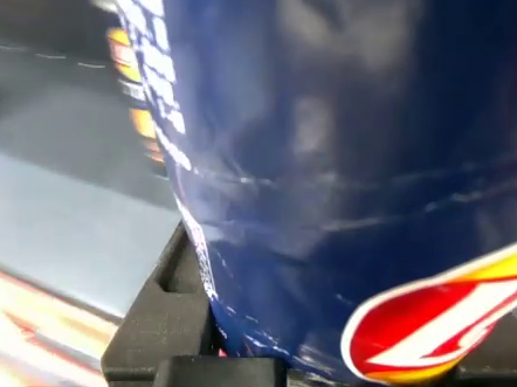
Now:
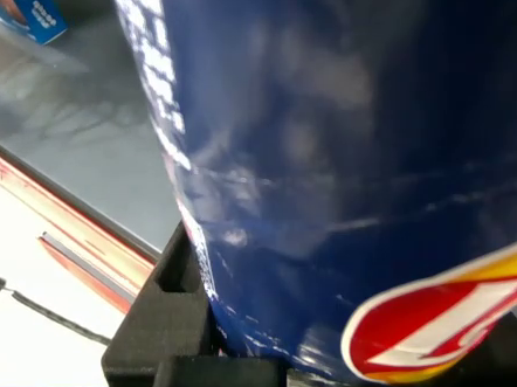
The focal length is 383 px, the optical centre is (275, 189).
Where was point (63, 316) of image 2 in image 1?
out of view
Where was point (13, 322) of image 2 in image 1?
out of view
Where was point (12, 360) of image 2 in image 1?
out of view
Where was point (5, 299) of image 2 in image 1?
out of view
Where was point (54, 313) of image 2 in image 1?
out of view
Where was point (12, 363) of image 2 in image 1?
out of view
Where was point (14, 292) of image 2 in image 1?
out of view
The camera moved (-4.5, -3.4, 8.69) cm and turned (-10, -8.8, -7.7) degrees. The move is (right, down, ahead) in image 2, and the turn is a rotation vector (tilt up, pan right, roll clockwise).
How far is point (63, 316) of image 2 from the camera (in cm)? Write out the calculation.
In image 1: out of view, so can't triangulate
Estimated depth ≈ 116.5 cm
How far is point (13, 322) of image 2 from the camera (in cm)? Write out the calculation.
In image 1: out of view, so can't triangulate
Estimated depth ≈ 115.6 cm
